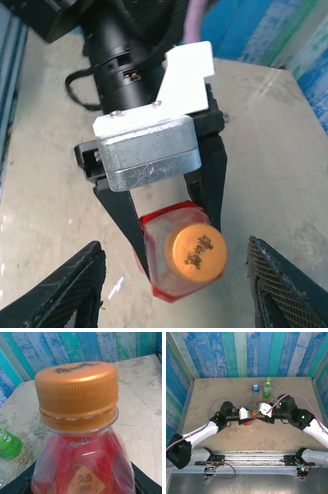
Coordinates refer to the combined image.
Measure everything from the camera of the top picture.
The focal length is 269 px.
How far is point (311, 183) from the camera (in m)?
0.57
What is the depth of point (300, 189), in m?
0.55
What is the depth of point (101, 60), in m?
0.20
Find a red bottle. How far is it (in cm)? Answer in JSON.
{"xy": [158, 282], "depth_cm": 16.7}
